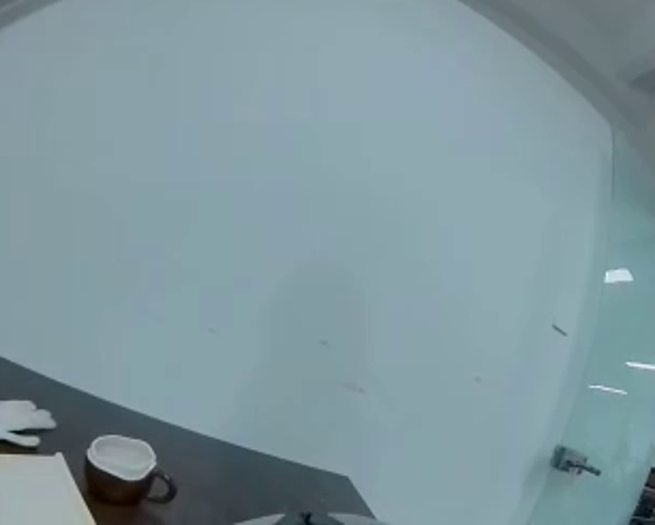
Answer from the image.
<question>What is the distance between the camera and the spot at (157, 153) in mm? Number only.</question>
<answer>826</answer>
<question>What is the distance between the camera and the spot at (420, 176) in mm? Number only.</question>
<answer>1005</answer>
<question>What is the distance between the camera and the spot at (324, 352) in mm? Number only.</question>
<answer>824</answer>
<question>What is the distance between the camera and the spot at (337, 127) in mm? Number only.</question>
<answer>964</answer>
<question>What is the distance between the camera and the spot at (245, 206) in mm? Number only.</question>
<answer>849</answer>
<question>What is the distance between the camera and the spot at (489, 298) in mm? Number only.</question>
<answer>997</answer>
